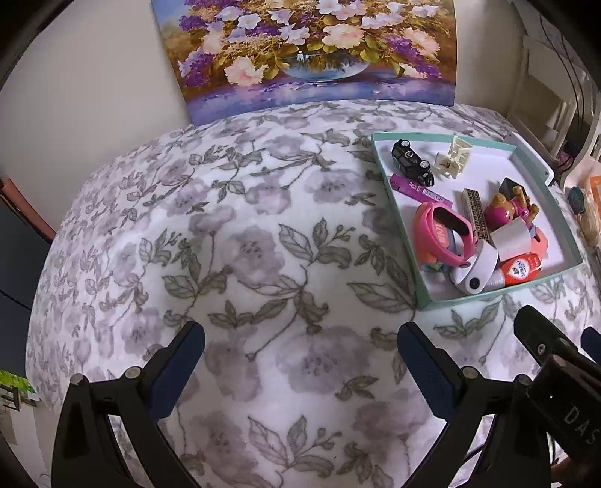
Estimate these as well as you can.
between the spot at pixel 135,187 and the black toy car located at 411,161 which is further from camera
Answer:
The spot at pixel 135,187
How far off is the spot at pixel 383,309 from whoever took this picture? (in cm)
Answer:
Roughly 19.2 centimetres
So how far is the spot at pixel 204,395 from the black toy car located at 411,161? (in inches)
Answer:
Roughly 13.1 inches
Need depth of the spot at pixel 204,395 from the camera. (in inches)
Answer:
Roughly 6.9 inches
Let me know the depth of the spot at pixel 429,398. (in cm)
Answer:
Roughly 7.0 centimetres
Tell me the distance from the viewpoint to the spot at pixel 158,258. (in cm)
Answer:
Roughly 26.2 centimetres
